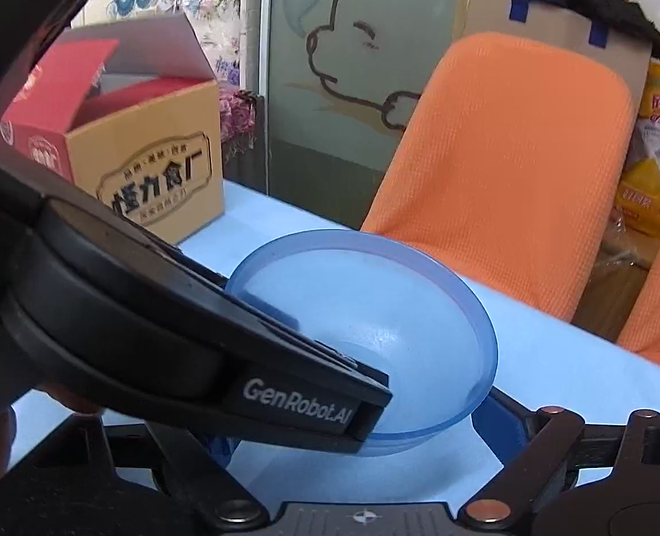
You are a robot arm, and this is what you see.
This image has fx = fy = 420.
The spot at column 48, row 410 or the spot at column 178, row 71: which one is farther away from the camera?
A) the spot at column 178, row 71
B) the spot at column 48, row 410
A
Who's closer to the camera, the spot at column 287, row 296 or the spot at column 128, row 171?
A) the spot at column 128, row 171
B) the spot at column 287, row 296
B
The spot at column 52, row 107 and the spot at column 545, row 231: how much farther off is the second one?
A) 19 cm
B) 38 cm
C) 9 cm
B
